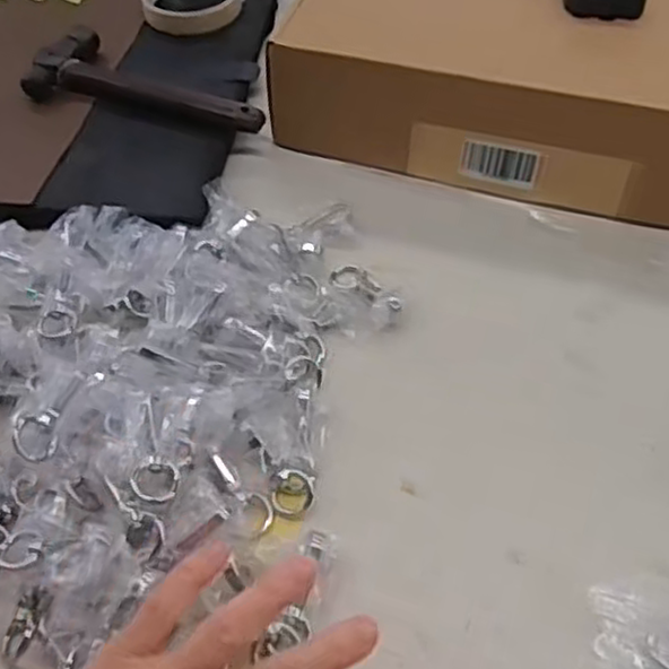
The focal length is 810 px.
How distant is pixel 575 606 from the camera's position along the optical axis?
383 millimetres

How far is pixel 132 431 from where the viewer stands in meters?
0.38

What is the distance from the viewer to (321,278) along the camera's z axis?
0.50 meters

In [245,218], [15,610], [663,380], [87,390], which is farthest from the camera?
[245,218]

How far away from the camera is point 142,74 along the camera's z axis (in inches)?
24.60

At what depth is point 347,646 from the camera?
31.5 centimetres

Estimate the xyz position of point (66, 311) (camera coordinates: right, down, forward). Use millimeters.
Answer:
(-153, -13, 453)

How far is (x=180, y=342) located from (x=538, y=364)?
202mm

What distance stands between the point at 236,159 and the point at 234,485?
258 millimetres

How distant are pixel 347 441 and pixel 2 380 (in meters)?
0.19

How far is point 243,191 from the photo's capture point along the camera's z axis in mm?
538

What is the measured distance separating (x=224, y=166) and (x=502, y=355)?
0.766 ft

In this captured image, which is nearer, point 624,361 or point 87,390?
point 87,390

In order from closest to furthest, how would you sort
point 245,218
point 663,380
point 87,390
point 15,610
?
point 15,610, point 87,390, point 663,380, point 245,218

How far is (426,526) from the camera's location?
411 millimetres

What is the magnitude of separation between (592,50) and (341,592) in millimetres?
372

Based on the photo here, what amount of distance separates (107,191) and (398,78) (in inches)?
8.18

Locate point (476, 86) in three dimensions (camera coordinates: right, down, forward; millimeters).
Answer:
(91, -160, 519)

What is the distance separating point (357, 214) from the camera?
532 millimetres

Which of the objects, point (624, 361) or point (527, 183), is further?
point (527, 183)

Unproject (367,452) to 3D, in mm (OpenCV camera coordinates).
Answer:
(17, 61, 431)

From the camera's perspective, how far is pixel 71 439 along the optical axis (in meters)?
0.40

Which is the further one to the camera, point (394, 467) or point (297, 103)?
point (297, 103)
